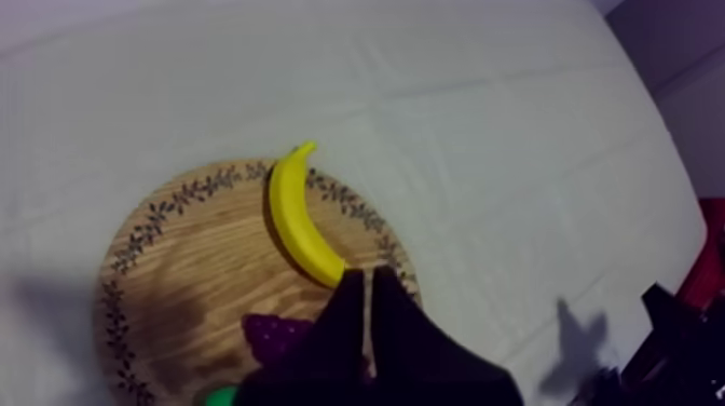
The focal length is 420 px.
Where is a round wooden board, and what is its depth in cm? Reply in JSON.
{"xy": [200, 270], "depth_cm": 36.6}
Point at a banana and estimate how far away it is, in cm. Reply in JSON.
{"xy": [313, 254], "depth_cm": 38.3}
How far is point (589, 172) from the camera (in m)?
0.611
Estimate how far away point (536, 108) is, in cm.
61.8
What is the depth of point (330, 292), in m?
0.404
